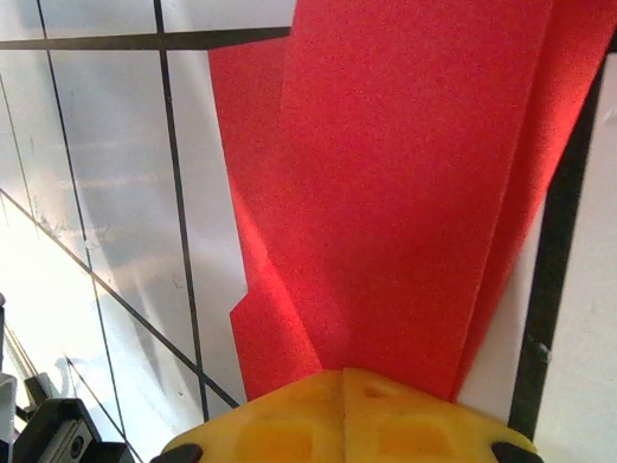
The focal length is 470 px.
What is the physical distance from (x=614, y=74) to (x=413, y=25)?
2.6cm

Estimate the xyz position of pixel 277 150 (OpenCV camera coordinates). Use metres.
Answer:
(-0.006, -0.016, 0.091)

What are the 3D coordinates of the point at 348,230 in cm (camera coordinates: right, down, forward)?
(0.7, 0.0, 8.1)

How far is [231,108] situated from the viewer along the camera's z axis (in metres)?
0.101

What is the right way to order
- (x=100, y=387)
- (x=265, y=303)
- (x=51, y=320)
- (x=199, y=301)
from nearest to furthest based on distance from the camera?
(x=265, y=303), (x=199, y=301), (x=100, y=387), (x=51, y=320)

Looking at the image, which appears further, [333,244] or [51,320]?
[51,320]

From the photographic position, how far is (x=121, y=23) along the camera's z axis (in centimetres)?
13.1

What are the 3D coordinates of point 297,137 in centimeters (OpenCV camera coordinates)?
(-0.2, -1.7, 8.6)

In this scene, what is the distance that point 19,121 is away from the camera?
0.839ft

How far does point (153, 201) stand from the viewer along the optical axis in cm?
14.6

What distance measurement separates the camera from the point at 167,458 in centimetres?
6.3

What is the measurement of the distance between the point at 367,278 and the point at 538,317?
1.16 inches

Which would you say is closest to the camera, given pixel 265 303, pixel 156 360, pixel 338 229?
pixel 338 229

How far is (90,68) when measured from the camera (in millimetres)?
157

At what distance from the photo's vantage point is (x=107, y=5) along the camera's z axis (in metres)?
0.135

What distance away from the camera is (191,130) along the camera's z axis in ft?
0.383

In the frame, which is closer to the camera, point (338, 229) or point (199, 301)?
point (338, 229)

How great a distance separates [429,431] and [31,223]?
1.003 ft

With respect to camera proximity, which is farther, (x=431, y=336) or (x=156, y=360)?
(x=156, y=360)

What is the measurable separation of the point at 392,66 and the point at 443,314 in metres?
0.038

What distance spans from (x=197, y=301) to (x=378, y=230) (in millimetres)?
80

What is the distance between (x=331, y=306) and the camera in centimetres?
9.1

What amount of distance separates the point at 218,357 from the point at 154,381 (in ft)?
0.224
